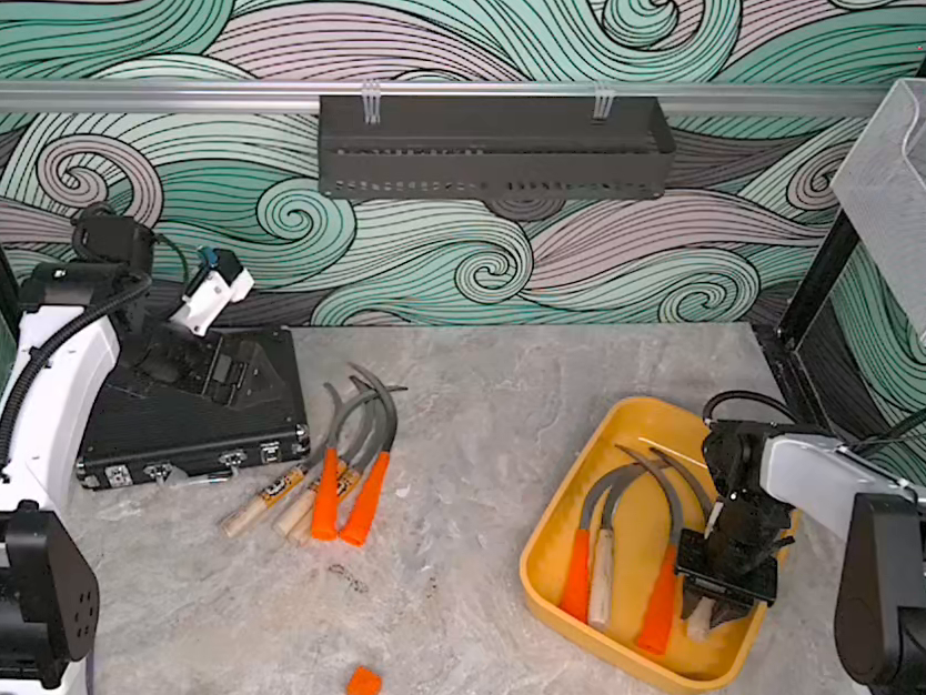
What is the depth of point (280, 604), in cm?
95.3
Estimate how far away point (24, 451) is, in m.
0.54
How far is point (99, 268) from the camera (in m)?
0.65
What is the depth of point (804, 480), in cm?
66.4
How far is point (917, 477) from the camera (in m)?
1.00
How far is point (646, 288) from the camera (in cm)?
122.7
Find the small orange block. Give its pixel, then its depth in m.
(361, 688), 0.860 m
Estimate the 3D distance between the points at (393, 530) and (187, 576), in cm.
25.8
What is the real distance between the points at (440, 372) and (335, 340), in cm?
16.9
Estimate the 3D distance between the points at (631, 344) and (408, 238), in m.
0.38
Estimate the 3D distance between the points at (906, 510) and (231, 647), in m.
0.68
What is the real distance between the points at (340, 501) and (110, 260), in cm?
44.8
